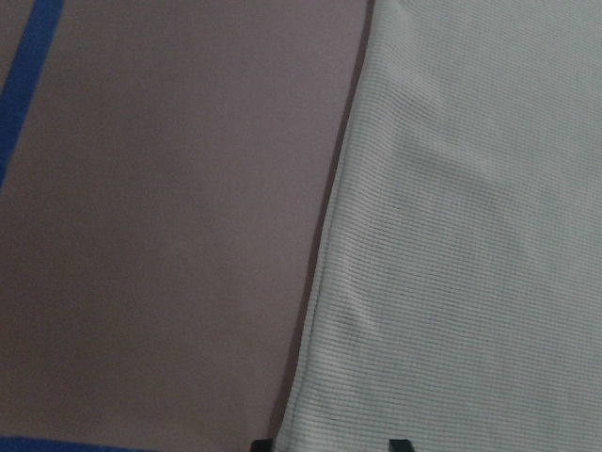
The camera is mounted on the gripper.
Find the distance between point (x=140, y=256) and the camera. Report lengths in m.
approximately 0.162 m
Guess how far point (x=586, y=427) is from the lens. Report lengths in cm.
approximately 20.6 cm
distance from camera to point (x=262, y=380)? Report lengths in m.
approximately 0.168 m
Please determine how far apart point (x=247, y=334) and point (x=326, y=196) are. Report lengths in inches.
approximately 2.6 in
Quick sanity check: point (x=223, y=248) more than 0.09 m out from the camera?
yes
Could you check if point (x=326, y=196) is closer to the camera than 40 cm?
yes
